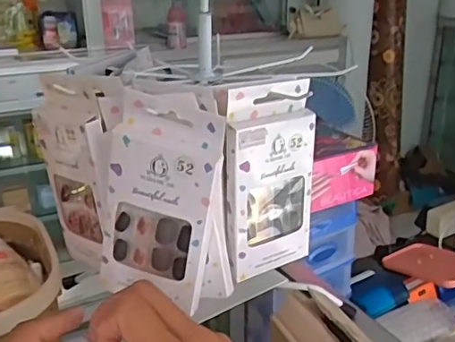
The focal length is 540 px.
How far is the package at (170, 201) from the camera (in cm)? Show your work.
Opposite edges: (193, 94), (172, 300)
Real span ≈ 13.2 cm
Apparent span = √((193 − 172)² + (300 − 94)²) = 207 px
Depth = focal length × real span ÷ apparent span = 540 × 13.2 ÷ 207 = 34.4 cm
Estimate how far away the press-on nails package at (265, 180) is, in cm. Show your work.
Opposite edges: (270, 83), (270, 270)
Real span ≈ 13.4 cm
Apparent span = 270 − 83 = 187 px
Depth = focal length × real span ÷ apparent span = 540 × 13.4 ÷ 187 = 38.7 cm
